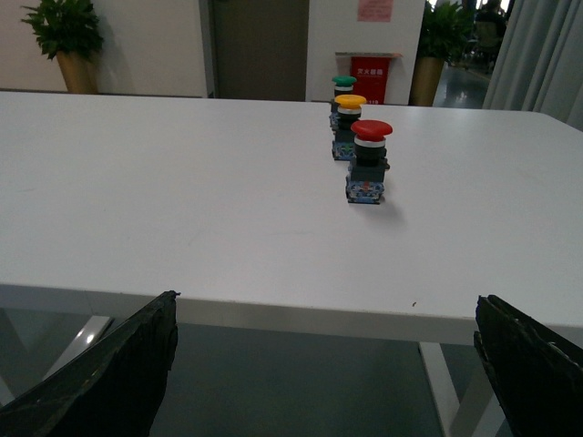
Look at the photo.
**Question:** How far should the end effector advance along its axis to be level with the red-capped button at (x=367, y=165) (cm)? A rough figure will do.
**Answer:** approximately 24 cm

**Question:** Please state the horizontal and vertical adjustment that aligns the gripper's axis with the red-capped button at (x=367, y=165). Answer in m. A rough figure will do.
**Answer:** right: 0.06 m; down: 0.05 m

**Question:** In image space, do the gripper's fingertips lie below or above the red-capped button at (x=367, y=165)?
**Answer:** below

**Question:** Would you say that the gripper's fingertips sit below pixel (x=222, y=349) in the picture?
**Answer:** no

